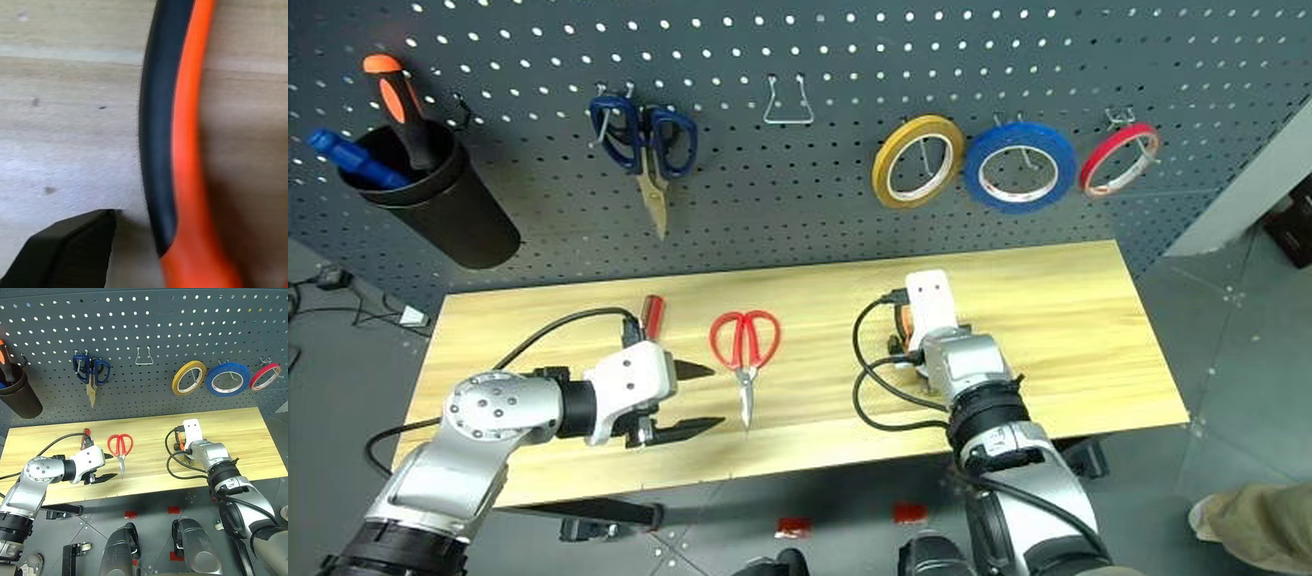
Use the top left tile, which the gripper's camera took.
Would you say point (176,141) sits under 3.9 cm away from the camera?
no
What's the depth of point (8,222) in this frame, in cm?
approximately 11.3 cm
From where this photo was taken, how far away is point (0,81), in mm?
approximately 118 mm
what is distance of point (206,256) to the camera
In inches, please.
approximately 3.3 in
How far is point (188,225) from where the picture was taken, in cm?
approximately 8.6 cm
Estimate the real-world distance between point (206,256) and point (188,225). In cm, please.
approximately 0.7 cm
